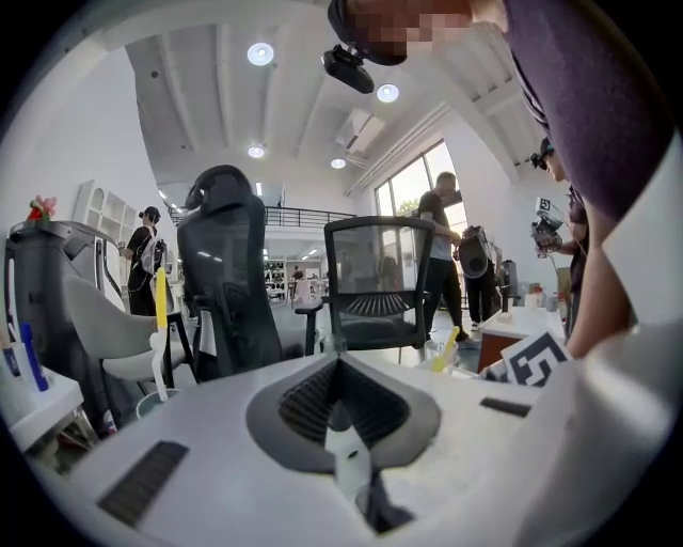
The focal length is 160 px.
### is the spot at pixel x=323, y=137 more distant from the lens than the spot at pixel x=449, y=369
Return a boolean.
True

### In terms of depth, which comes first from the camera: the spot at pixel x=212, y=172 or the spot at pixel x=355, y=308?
spot at pixel x=212, y=172

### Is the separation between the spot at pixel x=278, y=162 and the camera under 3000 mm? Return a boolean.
False

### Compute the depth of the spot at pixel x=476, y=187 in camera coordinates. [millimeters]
2525

